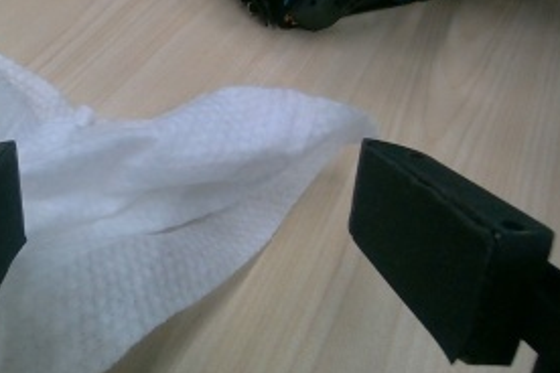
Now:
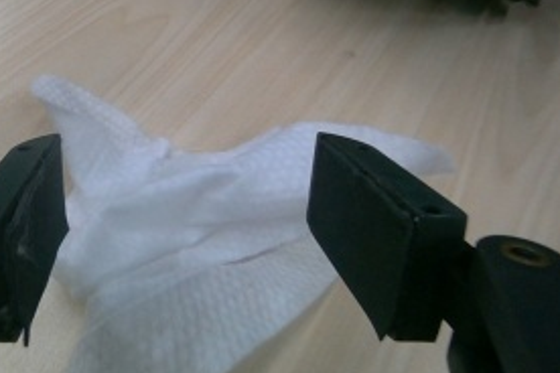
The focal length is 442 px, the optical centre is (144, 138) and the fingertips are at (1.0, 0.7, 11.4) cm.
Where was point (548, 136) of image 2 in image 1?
[469, 109]
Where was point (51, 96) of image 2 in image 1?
out of view
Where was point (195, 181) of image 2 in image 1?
[110, 146]
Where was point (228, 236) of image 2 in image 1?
[150, 205]
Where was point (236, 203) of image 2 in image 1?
[155, 169]
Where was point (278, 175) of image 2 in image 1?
[200, 139]
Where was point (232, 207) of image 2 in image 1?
[150, 174]
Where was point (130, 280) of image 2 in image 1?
[35, 250]
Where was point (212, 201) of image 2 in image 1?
[129, 167]
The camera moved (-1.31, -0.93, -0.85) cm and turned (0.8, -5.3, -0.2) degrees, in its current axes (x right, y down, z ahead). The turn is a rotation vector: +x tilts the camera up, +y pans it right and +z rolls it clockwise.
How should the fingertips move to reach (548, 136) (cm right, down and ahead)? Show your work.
Same point in image 1: (469, 109)
Lens distortion: small
Without the rotation = (469, 109) rotated by (-0.8, 5.3, 0.2) degrees = (537, 114)
Disparity in y = 114 − 136 = -22 px
Pixels from centre = 114 − 138 = -24 px
Depth = (focal length × move down − pixels from centre × move ahead) ÷ disparity = (442 × (-0.93) − (-24) × (-0.85)) ÷ (-22) = (-411.06 − 20.4) ÷ (-22) = -431.46 ÷ (-22) = 19.6 cm
Right of the camera ≈ 18.1 cm
Down from the camera ≈ -0.1 cm
Offset = (right, down, depth) − fingertips = (18.1, -0.1, 19.6) − (1.0, 0.7, 11.4) = (17.1, -0.8, 8.2) cm
If I closed now, would that point be between the fingertips? no
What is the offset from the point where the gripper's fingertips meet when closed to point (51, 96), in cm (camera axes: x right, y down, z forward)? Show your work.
Same point in image 1: out of view, so can't triangulate
Depth ≈ 16.9 cm
Right of the camera = (x − centre x) × depth ÷ focal length = (51 − 144) × 16.9 ÷ 442 = -3.6 cm
Down from the camera = (y − centre y) × depth ÷ focal length = (96 − 138) × 16.9 ÷ 442 = -1.6 cm
Offset = (right, down, depth) − fingertips = (-3.6, -1.6, 16.9) − (1.0, 0.7, 11.4) = (-4.6, -2.3, 5.5) cm
If I closed now, would that point be between the fingertips? no
